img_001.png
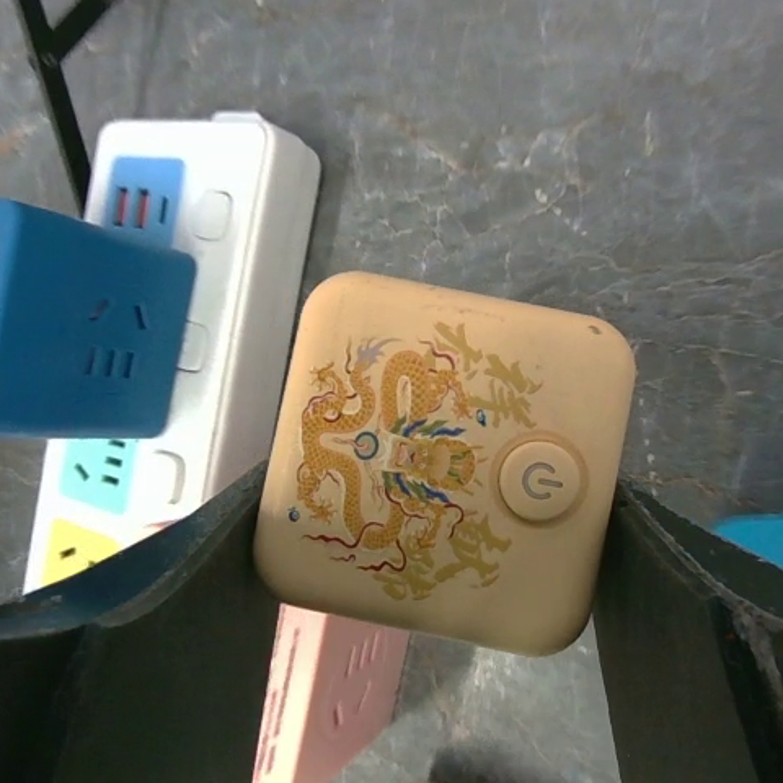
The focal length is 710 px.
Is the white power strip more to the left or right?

Left.

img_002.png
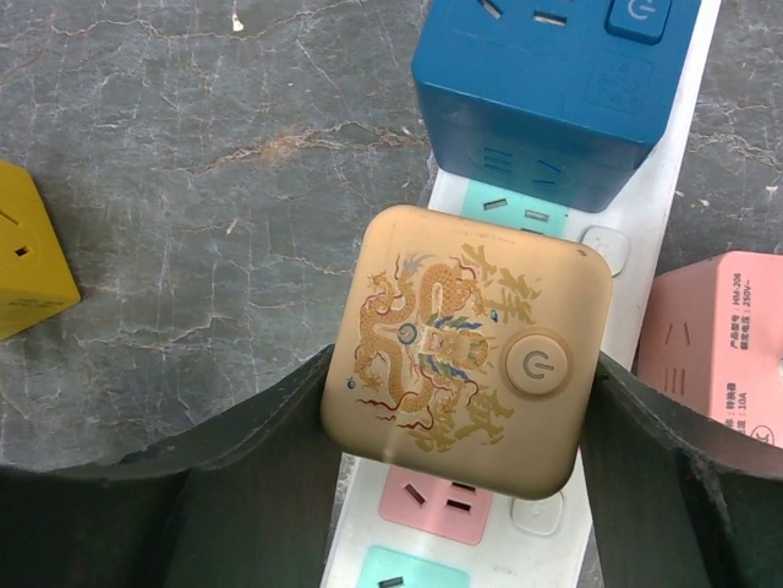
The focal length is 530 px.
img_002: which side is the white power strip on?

Right.

